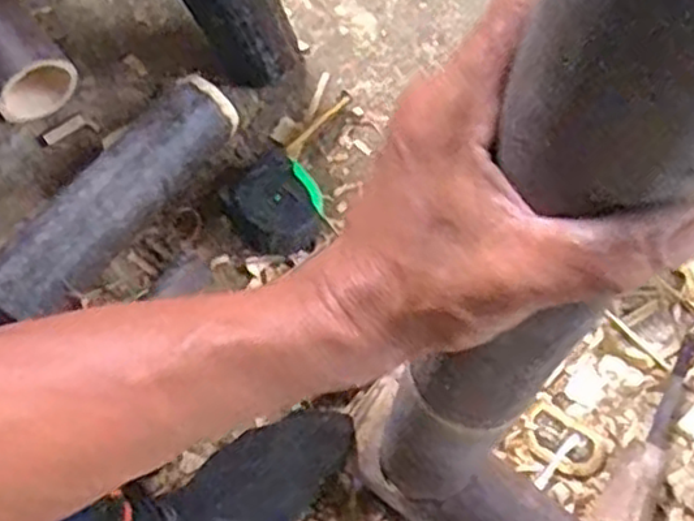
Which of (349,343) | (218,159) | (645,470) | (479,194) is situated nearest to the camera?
(479,194)

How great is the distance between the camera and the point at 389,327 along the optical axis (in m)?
0.293

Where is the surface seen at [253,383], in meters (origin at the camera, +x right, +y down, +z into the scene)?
(-0.033, 0.044, 0.304)

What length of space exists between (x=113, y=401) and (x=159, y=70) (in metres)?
0.570

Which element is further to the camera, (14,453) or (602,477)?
(602,477)

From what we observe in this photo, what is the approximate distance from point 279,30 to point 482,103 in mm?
517

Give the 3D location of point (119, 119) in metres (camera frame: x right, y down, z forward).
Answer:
(-0.214, -0.133, 0.797)

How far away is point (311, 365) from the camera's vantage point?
11.94 inches

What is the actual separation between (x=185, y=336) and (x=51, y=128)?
54.5 cm

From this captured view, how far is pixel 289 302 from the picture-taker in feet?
1.007

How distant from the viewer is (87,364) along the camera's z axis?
29.7cm

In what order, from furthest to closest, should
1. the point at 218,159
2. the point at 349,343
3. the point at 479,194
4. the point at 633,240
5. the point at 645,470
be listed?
the point at 218,159 > the point at 645,470 > the point at 349,343 > the point at 479,194 > the point at 633,240

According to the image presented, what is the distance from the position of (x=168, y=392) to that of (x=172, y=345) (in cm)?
1.6

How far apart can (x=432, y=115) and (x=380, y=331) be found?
0.077m

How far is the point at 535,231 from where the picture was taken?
0.852ft

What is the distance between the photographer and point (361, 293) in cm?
29.9

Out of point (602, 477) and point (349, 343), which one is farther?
point (602, 477)

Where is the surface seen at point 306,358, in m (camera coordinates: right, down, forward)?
(-0.014, 0.035, 0.303)

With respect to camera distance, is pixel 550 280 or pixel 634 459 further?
pixel 634 459

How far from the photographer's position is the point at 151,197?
0.713 metres

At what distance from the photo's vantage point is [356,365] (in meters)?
0.303

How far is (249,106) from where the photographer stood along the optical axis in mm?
810

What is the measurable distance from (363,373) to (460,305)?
49 millimetres
